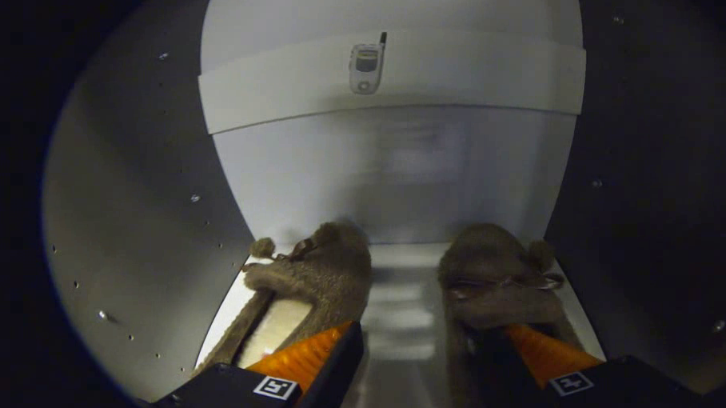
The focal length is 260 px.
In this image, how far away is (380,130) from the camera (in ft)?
0.61

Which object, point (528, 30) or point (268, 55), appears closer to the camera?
point (528, 30)

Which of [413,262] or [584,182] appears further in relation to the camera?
[413,262]

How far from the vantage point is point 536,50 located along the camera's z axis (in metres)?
0.12

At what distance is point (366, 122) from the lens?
0.603 feet

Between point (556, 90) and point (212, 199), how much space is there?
1.015ft

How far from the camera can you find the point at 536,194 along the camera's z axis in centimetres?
19.6

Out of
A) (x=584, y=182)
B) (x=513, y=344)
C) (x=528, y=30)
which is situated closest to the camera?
(x=513, y=344)

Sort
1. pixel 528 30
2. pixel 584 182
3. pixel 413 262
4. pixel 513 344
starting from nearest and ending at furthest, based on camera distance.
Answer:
pixel 513 344, pixel 528 30, pixel 584 182, pixel 413 262

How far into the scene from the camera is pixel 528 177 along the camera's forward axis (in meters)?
0.19

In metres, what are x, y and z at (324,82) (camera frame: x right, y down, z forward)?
(-0.033, -0.099, 0.170)

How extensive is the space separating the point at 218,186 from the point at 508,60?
0.896 ft

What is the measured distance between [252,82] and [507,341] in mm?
255

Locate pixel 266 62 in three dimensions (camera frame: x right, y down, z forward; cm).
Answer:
(-8.2, -12.2, 16.4)

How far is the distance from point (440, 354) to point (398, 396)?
0.151 ft

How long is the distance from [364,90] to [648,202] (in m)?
0.20

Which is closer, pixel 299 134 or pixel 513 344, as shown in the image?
pixel 513 344

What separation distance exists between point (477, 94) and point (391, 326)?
20.4 centimetres

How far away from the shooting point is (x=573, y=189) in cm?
16.5

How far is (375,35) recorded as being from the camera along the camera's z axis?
0.14 meters

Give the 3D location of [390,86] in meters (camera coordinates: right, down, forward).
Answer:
(0.015, -0.093, 0.165)

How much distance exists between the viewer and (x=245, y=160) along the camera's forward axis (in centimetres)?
21.9

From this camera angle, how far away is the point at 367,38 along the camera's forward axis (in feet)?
0.48
